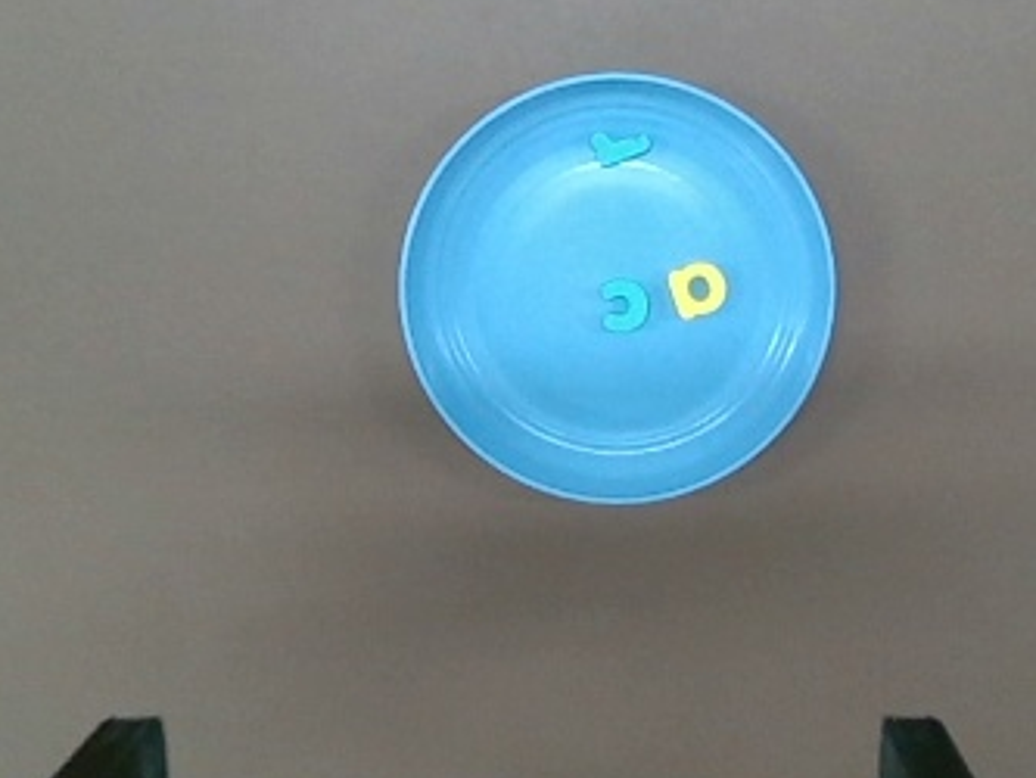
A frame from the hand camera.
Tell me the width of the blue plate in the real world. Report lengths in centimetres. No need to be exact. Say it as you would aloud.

twenty centimetres

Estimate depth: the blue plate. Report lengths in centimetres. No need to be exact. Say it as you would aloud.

fifty-six centimetres

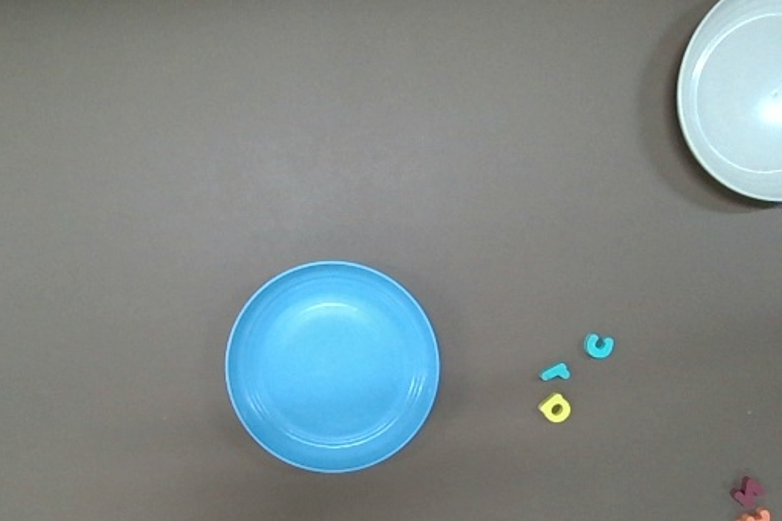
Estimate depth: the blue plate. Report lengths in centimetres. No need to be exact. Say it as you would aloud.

fifty-seven centimetres

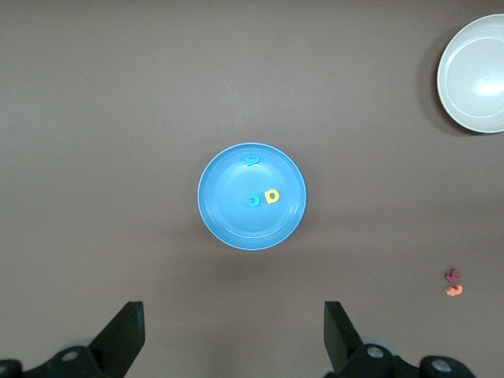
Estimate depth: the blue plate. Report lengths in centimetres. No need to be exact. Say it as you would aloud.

fifty-seven centimetres

